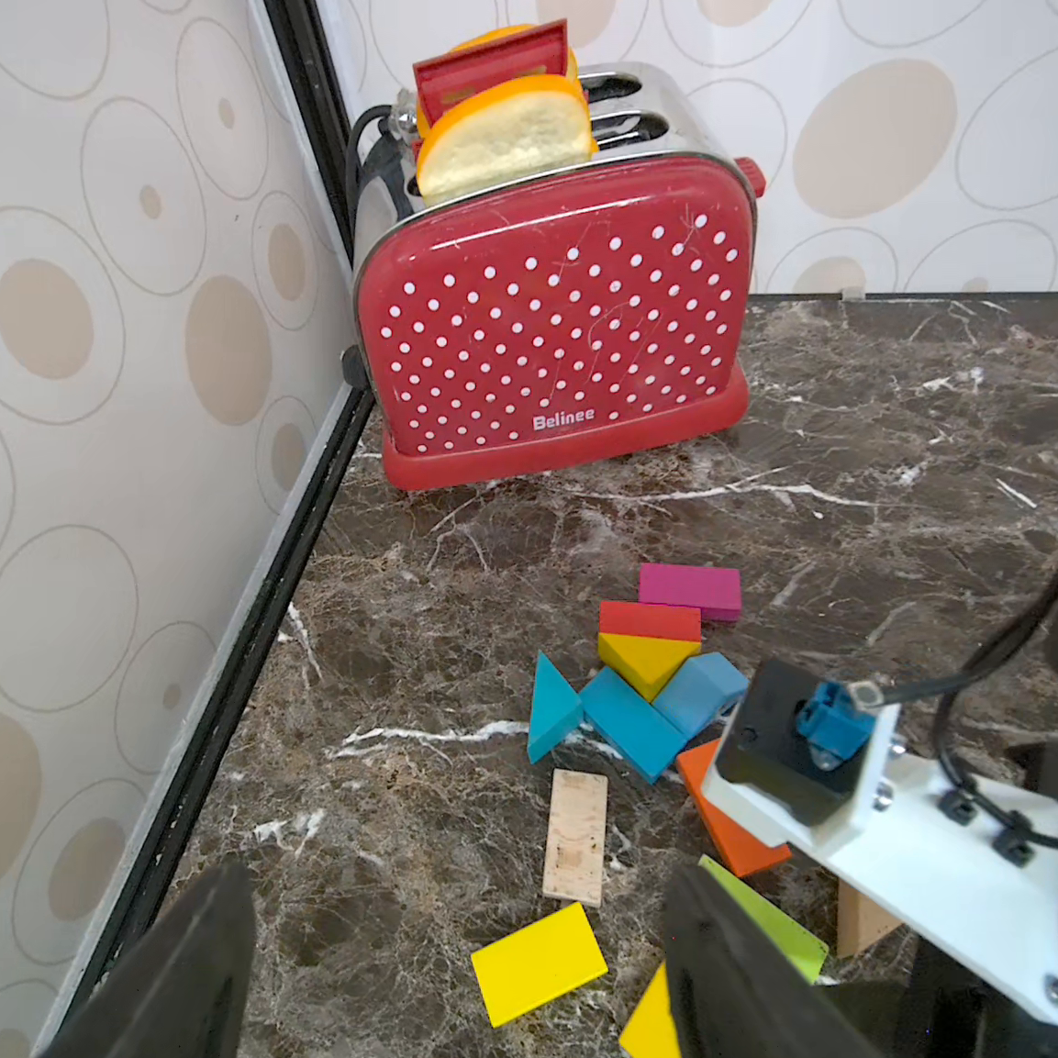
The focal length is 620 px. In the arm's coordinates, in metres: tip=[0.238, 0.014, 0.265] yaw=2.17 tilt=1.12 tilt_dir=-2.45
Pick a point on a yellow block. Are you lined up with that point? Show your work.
Yellow block: pixel (546, 961)
Spot straight below the gripper: (543, 991)
Offset right in the image ≈ 0.003 m
Offset up in the image ≈ 0.011 m
Image right, in the arm's axes = (cos(yaw), sin(yaw)) = (cos(2.17), sin(2.17)) = (-0.564, 0.826)
Image up, in the arm's axes = (-sin(yaw), cos(yaw)) = (-0.826, -0.564)
Move = offset right × image right + offset up × image up = 0.003 × (-0.564, 0.826) + 0.011 × (-0.826, -0.564) = (-0.011, -0.004) m
Target = tip + move = (0.238, 0.014) + (-0.011, -0.004) = (0.227, 0.010) m
Length of the move = √((-0.011)² + (-0.004)²) = 0.012 m
Lined up (within 0.02 m)? 0.012 < 0.02, so yes
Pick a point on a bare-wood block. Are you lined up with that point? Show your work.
Bare-wood block: pixel (577, 793)
Spot straight below the gripper: (543, 991)
Offset right in the image ≈ 0.026 m
Offset up in the image ≈ 0.085 m
Image right, in the arm's axes = (cos(yaw), sin(yaw)) = (cos(2.17), sin(2.17)) = (-0.564, 0.826)
Image up, in the arm's axes = (-sin(yaw), cos(yaw)) = (-0.826, -0.564)
Move = offset right × image right + offset up × image up = 0.026 × (-0.564, 0.826) + 0.085 × (-0.826, -0.564) = (-0.085, -0.026) m
Target = tip + move = (0.238, 0.014) + (-0.085, -0.026) = (0.153, -0.012) m
Length of the move = √((-0.085)² + (-0.026)²) = 0.089 m
Lined up (within 0.02 m)? 0.089 ≥ 0.02, so no
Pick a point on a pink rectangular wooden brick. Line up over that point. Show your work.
Pink rectangular wooden brick: pixel (693, 586)
Spot straight below the gripper: (543, 991)
Offset right in the image ≈ 0.113 m
Offset up in the image ≈ 0.199 m
Image right, in the arm's axes = (cos(yaw), sin(yaw)) = (cos(2.17), sin(2.17)) = (-0.564, 0.826)
Image up, in the arm's axes = (-sin(yaw), cos(yaw)) = (-0.826, -0.564)
Move = offset right × image right + offset up × image up = 0.113 × (-0.564, 0.826) + 0.199 × (-0.826, -0.564) = (-0.228, -0.019) m
Target = tip + move = (0.238, 0.014) + (-0.228, -0.019) = (0.010, -0.005) m
Length of the move = √((-0.228)² + (-0.019)²) = 0.229 m
Lined up before moving (within 0.02 m)? 0.229 ≥ 0.02, so no
